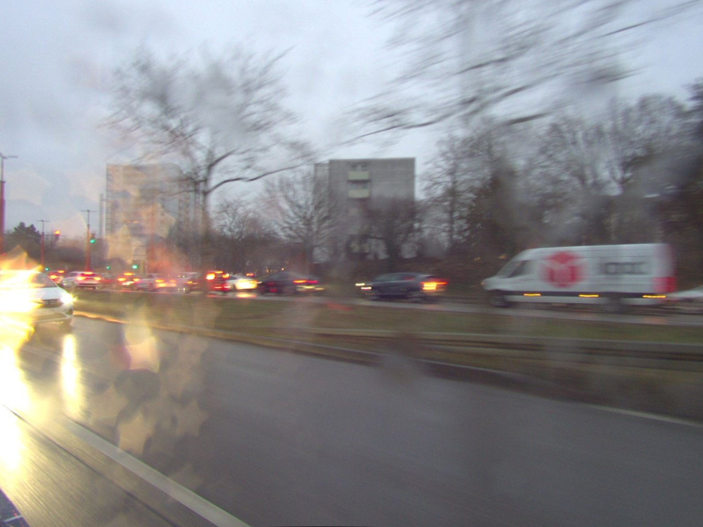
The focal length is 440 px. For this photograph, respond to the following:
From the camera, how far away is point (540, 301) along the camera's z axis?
1899cm

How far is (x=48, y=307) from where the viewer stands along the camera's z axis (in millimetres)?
11685

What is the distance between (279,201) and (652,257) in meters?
34.5

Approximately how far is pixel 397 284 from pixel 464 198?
1838cm

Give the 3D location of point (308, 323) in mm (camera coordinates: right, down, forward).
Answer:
(-1242, 1669, 12484)

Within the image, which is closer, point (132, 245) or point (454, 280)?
point (454, 280)

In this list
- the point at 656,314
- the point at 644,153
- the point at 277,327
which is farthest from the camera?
the point at 644,153

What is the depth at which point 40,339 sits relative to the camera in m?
9.20

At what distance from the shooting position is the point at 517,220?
34.0m

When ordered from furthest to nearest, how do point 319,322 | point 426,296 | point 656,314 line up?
point 426,296
point 656,314
point 319,322

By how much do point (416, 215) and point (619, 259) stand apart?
23.3 meters

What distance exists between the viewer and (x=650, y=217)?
1258 inches

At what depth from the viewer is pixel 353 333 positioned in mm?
10499

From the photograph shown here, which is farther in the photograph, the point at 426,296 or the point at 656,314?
the point at 426,296

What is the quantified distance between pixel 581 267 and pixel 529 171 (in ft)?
56.2

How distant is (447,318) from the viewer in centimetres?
1245

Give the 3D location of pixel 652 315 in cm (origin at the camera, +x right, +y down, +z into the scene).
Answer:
(1086, 184, 1659)

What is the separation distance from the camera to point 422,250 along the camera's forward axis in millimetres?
42950

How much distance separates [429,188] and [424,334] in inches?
1714

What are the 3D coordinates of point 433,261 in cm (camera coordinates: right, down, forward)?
(765, -19, 4158)

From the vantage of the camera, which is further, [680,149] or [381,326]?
[680,149]

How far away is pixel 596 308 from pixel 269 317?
12.7m

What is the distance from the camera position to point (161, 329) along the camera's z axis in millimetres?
10423
